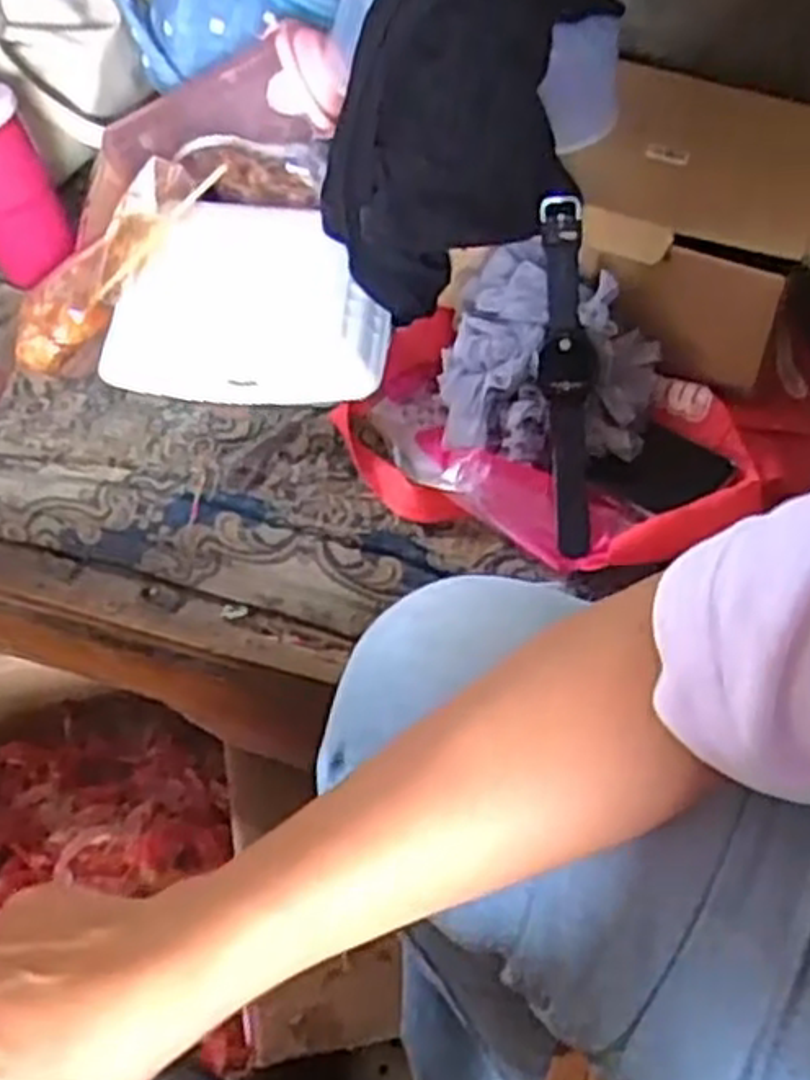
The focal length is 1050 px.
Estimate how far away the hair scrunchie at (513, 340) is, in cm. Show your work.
Endpoints: (536, 238), (536, 464)
Physical size ≈ 15.2 cm
Apparent size = 464 − 238 = 226 px
Distance from the camera = focal length × physical size ÷ apparent size = 1050 × 15.2 ÷ 226 = 70.6 cm
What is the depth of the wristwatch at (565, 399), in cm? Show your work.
Endpoints: (567, 195), (567, 558)
Physical size ≈ 23.7 cm
Apparent size = 558 − 195 = 363 px
Distance from the camera = focal length × physical size ÷ apparent size = 1050 × 23.7 ÷ 363 = 68.6 cm
